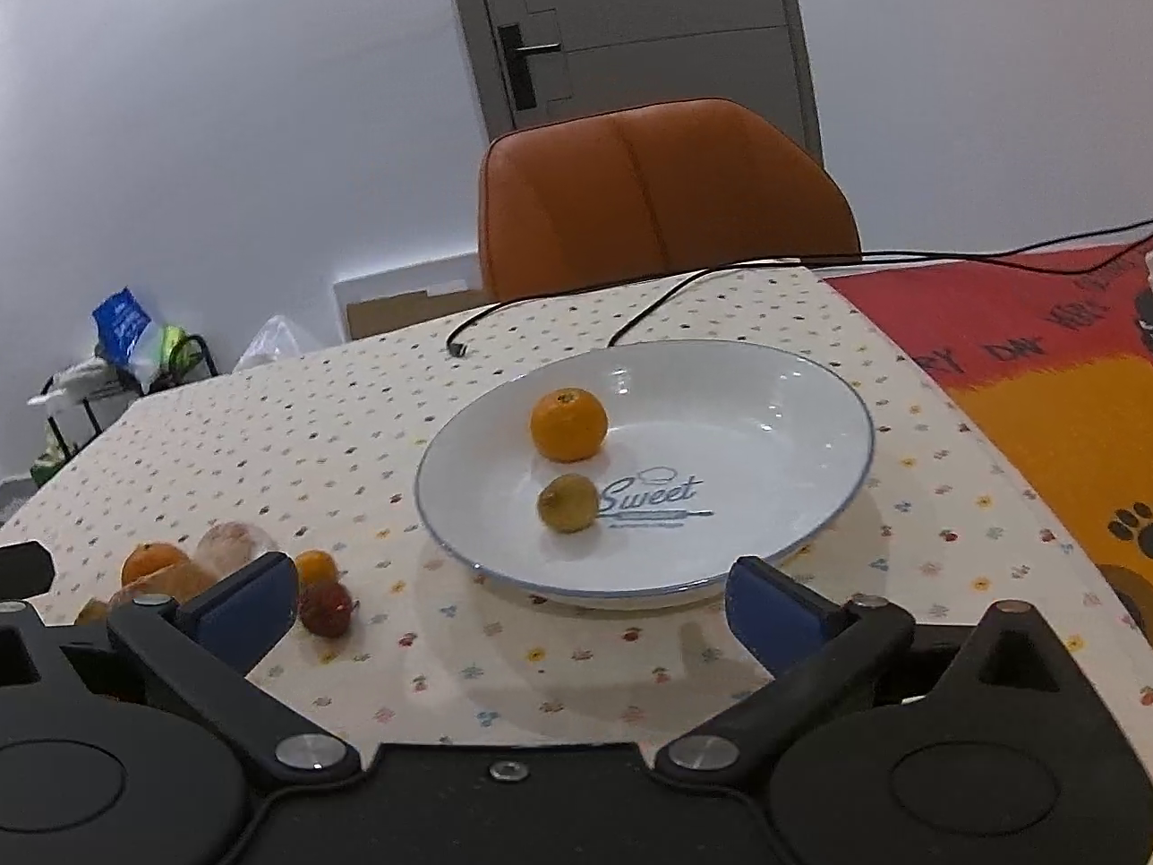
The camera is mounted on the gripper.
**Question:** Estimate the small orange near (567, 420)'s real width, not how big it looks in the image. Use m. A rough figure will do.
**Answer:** approximately 0.04m

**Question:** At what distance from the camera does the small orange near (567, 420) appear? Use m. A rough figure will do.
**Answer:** approximately 0.34m

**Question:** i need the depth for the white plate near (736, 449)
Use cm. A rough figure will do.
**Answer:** approximately 32cm

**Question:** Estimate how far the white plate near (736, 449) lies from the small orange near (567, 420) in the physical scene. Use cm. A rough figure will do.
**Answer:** approximately 9cm

